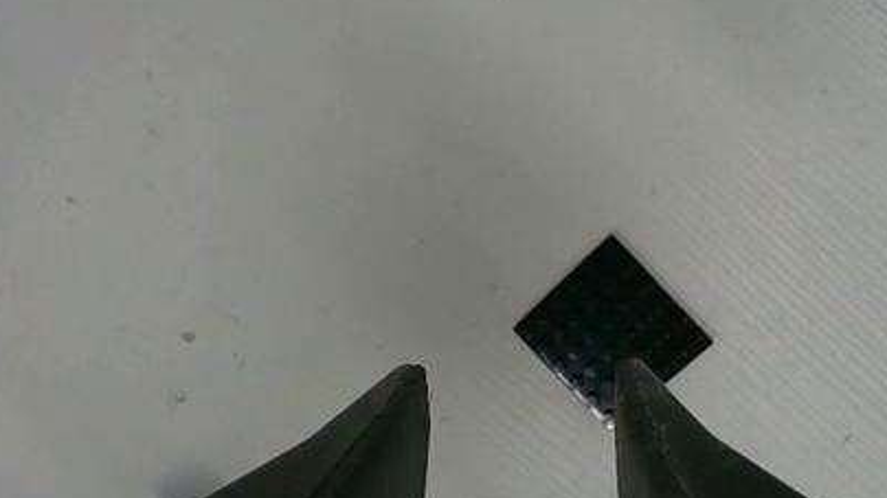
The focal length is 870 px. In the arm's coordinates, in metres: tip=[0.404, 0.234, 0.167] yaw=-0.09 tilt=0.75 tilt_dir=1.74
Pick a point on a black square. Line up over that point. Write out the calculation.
Black square: pixel (613, 327)
Going straight down, the gripper lands at: (638, 268)
Gap right in the picture ≈ -0.009 m
Gap up in the picture ≈ -0.020 m
Picture right, in the arm's axes = (cos(yaw), sin(yaw)) = (cos(-0.09), sin(-0.09)) = (0.996, -0.090)
Picture up, in the arm's axes = (-sin(yaw), cos(yaw)) = (0.090, 0.996)
Move = gap right × picture right + gap up × picture up = -0.009 × (0.996, -0.090) + (-0.020) × (0.090, 0.996) = (-0.011, -0.019) m
Target = tip + move = (0.404, 0.234) + (-0.011, -0.019) = (0.393, 0.215) m
Length of the move = √((-0.011)² + (-0.019)²) = 0.022 m
Lined up to begin with (within 0.02 m)? 0.022 ≥ 0.02, so no
